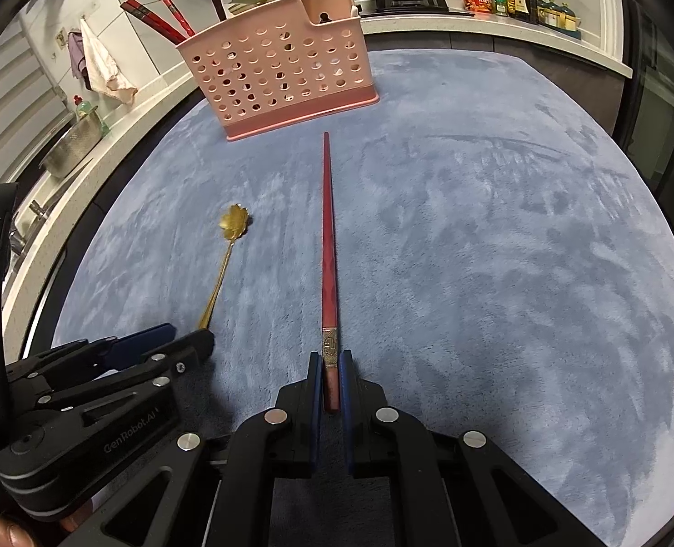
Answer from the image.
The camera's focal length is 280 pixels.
Prompt: how far away is the point at 106,329 from the camera in this shot
Answer in inches.
Response: 7.5 inches

Prompt: The point at 471,426: less than 3 inches from camera? Return a boolean.
Response: false

Prompt: Estimate the camera's range to the point at 516,284. Answer in inches.
Response: 5.1 inches

Prompt: Need the closer of the point at 474,251 and the point at 122,155 to the camera.
Response: the point at 474,251

Prompt: I'd like the distance from the camera to the point at 377,315. Answer in inches.
Response: 5.6 inches

Prompt: Find the distance between the point at 194,135 and the camera. Answer in inches.
Response: 14.4 inches

